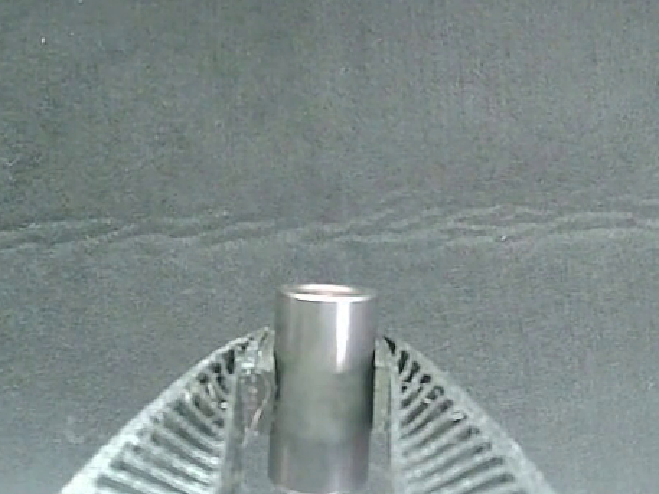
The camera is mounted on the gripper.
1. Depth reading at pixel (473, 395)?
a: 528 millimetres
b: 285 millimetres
b
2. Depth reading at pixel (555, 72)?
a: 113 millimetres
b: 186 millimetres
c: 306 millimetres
c
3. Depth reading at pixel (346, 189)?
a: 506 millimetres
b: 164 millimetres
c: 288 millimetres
c
